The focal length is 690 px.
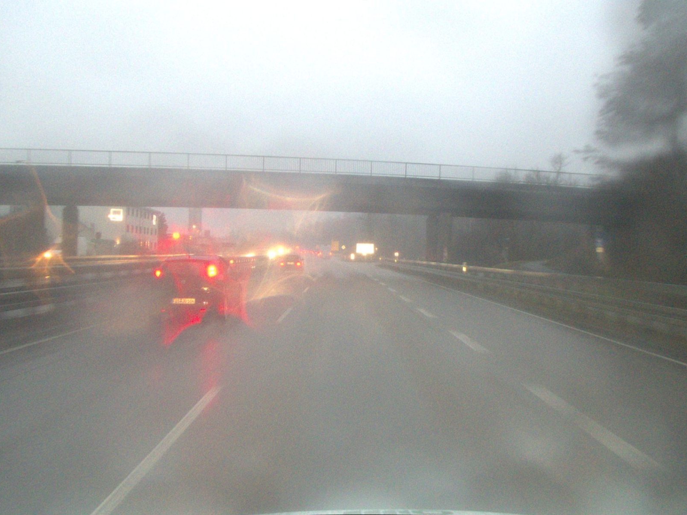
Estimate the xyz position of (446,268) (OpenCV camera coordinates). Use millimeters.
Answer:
(5294, 541, 35379)

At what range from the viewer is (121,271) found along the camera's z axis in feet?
43.9

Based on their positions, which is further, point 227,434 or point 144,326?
point 144,326

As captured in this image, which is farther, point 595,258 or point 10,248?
point 10,248

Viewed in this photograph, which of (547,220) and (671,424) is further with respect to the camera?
(547,220)

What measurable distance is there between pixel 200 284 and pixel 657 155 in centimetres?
1714

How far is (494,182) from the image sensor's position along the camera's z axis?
48869 mm

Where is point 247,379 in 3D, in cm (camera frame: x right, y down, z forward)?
(-115, 139, 836)

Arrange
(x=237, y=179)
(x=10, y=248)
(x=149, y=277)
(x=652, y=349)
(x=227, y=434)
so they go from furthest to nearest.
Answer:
(x=10, y=248) → (x=237, y=179) → (x=149, y=277) → (x=652, y=349) → (x=227, y=434)

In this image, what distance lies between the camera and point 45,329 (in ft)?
44.7

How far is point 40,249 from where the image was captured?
47.2 m

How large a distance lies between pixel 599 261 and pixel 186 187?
2916 centimetres

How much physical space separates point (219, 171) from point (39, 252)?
13.2 meters

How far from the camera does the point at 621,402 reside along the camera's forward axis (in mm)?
7249

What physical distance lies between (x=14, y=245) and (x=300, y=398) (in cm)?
7032

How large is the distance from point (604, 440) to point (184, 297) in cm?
939

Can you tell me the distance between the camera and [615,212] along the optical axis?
4784cm

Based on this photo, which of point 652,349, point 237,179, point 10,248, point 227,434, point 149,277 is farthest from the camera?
point 10,248

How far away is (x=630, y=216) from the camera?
4749 cm

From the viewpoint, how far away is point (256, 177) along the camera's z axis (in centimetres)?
4644

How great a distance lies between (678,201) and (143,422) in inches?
1001

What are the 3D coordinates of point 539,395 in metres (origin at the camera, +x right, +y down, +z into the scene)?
(2.17, 1.46, 7.64)

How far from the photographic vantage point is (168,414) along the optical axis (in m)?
6.48
